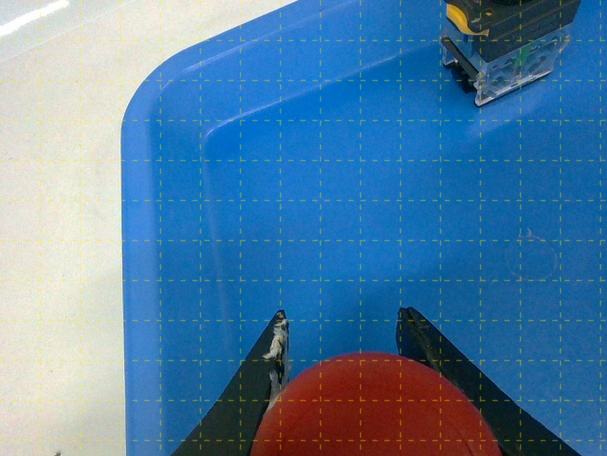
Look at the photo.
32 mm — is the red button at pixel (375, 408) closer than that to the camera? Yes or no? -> no
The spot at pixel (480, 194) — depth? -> That's 137 mm.
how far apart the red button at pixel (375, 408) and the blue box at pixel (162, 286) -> That's roughly 92 mm.
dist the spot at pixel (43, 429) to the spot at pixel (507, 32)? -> About 225 mm, straight-line.
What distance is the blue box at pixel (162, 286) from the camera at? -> Close to 129 mm.
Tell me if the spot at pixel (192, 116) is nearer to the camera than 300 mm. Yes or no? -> yes
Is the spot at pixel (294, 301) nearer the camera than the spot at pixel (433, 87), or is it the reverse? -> The spot at pixel (294, 301).
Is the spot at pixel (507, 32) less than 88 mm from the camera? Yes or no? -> no
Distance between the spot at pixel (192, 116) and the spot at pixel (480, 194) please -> Looks like 133 mm.
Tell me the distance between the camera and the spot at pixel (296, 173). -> 167 mm from the camera.
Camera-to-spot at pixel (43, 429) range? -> 147 mm.
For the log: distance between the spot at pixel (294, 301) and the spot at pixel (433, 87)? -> Roughly 109 mm in a straight line.
